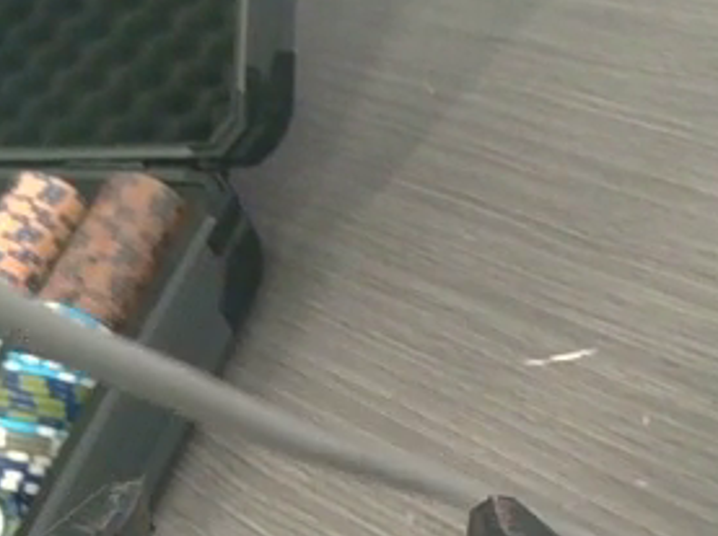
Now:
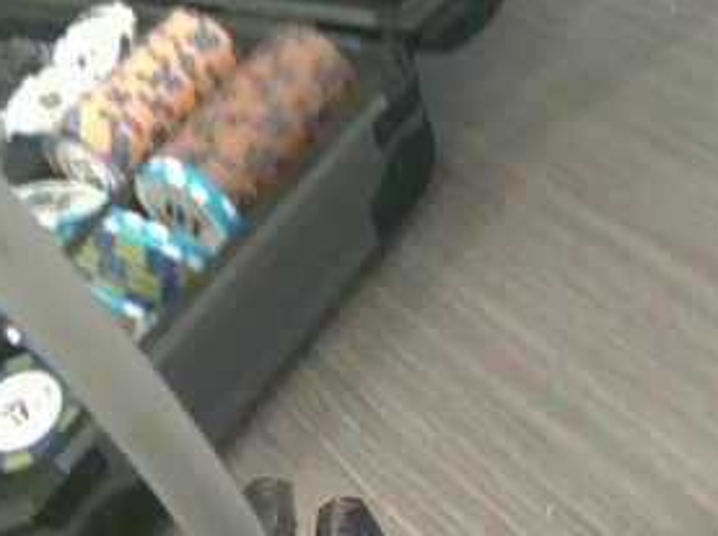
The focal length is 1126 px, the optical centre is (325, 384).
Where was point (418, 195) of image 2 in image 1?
[256, 286]
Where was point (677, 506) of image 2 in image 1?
[505, 491]
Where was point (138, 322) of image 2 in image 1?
[52, 440]
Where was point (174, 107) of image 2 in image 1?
[41, 256]
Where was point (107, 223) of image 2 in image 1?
[7, 365]
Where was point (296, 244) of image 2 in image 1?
[166, 349]
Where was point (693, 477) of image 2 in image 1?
[512, 467]
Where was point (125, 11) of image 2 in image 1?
out of view
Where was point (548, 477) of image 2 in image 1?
[404, 492]
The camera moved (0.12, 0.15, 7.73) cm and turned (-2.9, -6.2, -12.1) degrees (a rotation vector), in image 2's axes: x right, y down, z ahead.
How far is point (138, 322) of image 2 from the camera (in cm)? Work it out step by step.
In image 1: (52, 440)
Lens distortion: small
Corrected for the turn = (52, 440) rotated by (2.9, 6.2, 12.1) degrees = (178, 338)
Parallax in x = 178 - 138 = 40 px
Pixels from centre = 178 - 325 = -147 px
Depth = (focal length × move right - pixels from centre × move ahead) / parallax = (1126 × 0.12 - (-147) × 7.73) / 40 = (135.12 - (-1136.31)) / 40 = 1271.43 / 40 = 31.8 cm
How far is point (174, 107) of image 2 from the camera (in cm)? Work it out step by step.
In image 1: (41, 256)
Lens distortion: small
Corrected for the turn = (41, 256) rotated by (2.9, 6.2, 12.1) degrees = (203, 158)
Parallax in y = 158 - 107 = 51 px
Pixels from centre = 158 - 384 = -226 px
Depth = (focal length × move down - pixels from centre × move ahead) / parallax = (1126 × 0.15 - (-226) × 7.73) / 51 = (168.9 - (-1746.98)) / 51 = 1915.88 / 51 = 37.6 cm
